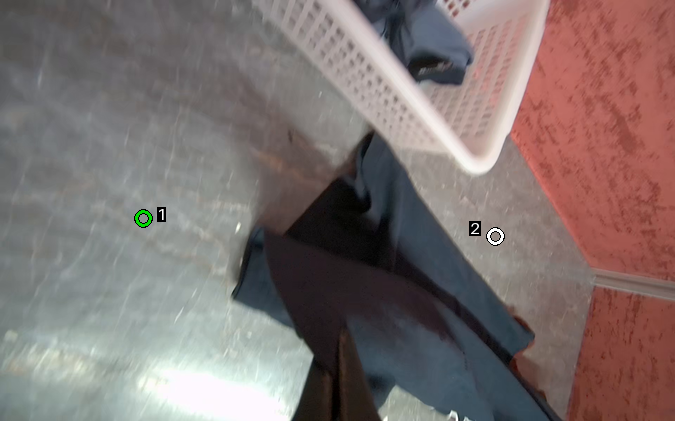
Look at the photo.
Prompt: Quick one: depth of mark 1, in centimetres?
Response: 17.9

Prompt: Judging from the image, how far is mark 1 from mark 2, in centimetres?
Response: 49.2

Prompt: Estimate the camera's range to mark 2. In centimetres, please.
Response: 41.8

